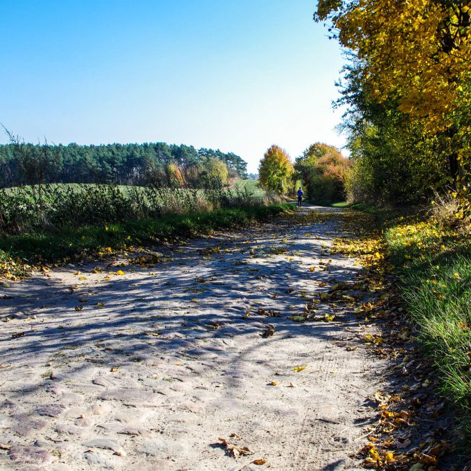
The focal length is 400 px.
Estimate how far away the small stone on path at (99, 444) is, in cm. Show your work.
Edge pixels: (84, 441), (121, 448)
Actual size ≈ 24.4 cm
Size in pixels = √((121 - 84)² + (448 - 441)²) = 38 px
Depth = focal length × actual size / size in pixels = 400 × 24.4 / 38 = 256.8 cm
